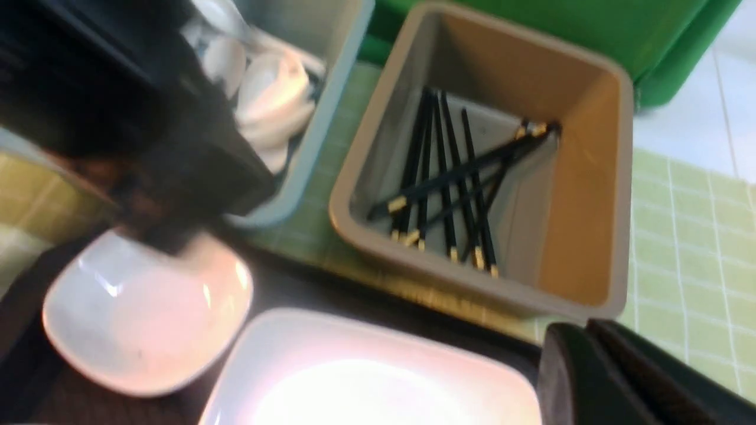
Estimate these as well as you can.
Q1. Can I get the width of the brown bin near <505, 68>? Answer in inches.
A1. 9.1 inches

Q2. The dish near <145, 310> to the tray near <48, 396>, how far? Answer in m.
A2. 0.082 metres

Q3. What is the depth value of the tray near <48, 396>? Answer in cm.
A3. 36.6 centimetres

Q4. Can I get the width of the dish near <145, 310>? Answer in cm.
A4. 12.8 centimetres

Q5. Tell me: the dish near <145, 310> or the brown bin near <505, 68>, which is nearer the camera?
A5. The dish

